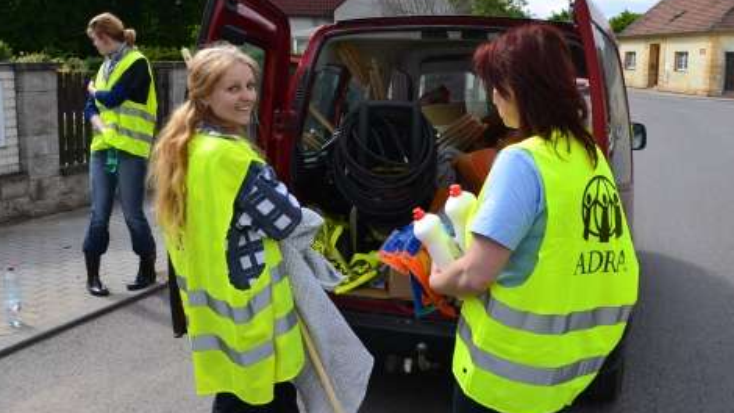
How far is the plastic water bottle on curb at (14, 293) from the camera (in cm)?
505.1
